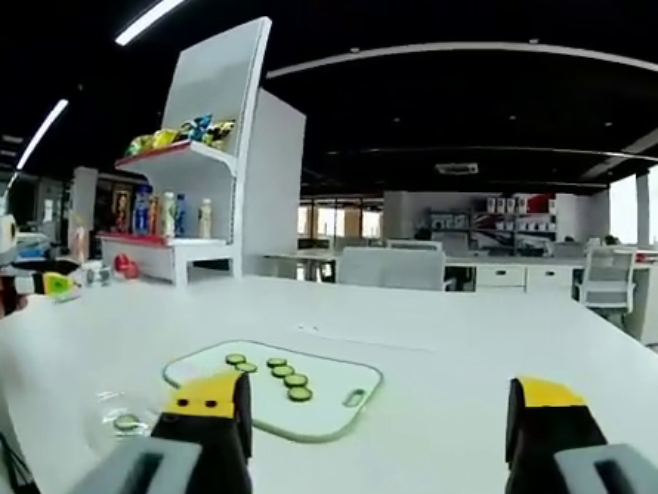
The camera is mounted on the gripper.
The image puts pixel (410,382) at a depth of 396 mm.
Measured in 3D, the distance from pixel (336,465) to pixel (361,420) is 82 mm.
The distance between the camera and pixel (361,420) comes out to 307 mm.
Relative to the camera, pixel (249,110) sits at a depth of 1368 mm.
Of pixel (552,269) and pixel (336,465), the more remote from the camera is pixel (552,269).
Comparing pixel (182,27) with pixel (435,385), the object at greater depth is pixel (182,27).
